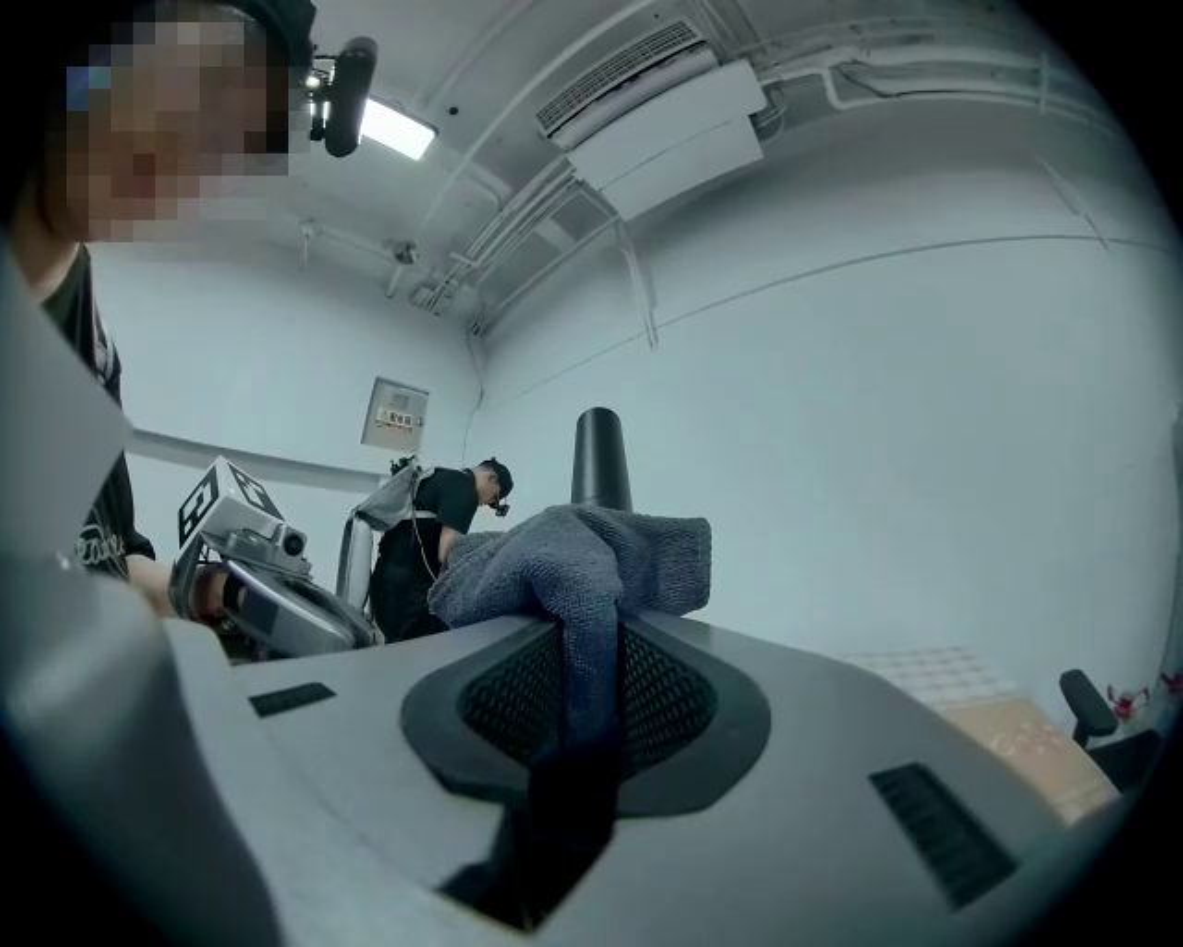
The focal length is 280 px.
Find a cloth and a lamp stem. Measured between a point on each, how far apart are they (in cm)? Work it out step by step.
Cloth: pixel (573, 565), depth ≈ 9.2 cm
Lamp stem: pixel (601, 461), depth ≈ 18.4 cm
Gap in the image plane ≈ 4.1 cm
Depth gap = 18.4 − 9.2 = 9.2 cm
Distance = √(gap in the image plane² + depth gap²) = √(4.1² + 9.2²) = 10.1 cm
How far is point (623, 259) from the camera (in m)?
1.561
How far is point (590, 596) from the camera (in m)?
0.088
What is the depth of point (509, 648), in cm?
7.3
